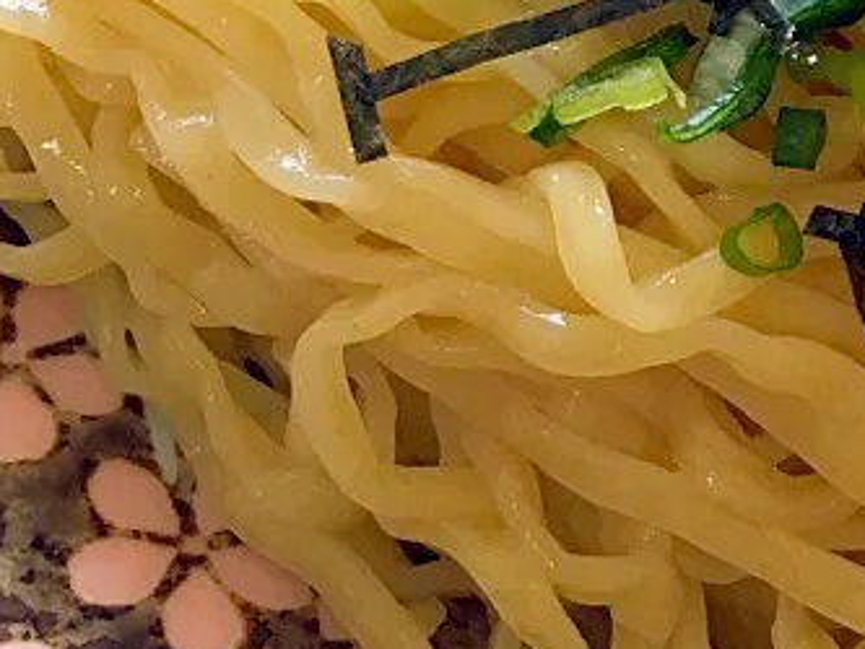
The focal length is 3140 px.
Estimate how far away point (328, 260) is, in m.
0.244
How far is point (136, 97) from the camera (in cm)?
25.4
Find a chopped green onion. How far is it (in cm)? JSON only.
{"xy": [606, 71], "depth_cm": 24.4}
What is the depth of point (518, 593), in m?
0.245
